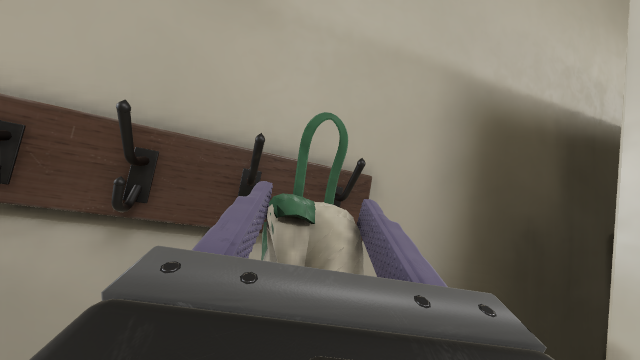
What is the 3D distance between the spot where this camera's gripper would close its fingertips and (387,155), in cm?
21.9

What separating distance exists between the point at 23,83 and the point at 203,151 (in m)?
0.181

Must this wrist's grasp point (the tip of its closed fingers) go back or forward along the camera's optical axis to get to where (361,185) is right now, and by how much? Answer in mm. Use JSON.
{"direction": "forward", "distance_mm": 143}

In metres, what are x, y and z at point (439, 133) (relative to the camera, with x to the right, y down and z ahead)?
(0.206, -0.080, 0.399)

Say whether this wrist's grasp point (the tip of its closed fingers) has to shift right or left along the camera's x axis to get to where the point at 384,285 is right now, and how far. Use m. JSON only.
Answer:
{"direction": "right", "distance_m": 0.023}

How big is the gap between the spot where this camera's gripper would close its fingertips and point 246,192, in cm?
12.5

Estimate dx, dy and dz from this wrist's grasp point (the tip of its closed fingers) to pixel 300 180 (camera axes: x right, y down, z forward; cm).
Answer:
(-1.3, -1.9, 0.4)

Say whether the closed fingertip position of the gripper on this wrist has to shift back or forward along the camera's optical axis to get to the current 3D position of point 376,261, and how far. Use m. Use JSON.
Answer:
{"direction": "back", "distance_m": 0.050}

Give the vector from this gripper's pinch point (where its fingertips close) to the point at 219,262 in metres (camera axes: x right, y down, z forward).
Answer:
(-0.026, 0.004, -0.118)

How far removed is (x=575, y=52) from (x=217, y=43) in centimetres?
75.7

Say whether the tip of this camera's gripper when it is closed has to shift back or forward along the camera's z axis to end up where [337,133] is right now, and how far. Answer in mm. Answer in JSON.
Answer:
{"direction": "forward", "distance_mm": 155}

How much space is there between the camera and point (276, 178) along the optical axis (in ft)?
0.953

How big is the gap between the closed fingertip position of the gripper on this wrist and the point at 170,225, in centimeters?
19.5

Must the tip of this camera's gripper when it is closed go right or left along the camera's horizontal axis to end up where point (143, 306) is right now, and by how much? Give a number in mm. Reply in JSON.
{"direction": "left", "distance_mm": 34}

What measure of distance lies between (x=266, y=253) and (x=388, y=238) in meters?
0.081

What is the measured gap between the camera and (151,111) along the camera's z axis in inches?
10.54

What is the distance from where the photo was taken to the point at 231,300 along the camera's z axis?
56 millimetres

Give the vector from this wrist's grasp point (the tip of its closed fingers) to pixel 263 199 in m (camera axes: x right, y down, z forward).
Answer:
(-0.032, -0.007, -0.040)

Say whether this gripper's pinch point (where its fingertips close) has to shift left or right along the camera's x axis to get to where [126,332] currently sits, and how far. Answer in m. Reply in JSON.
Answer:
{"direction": "left", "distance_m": 0.033}

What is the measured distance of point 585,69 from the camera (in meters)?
0.537
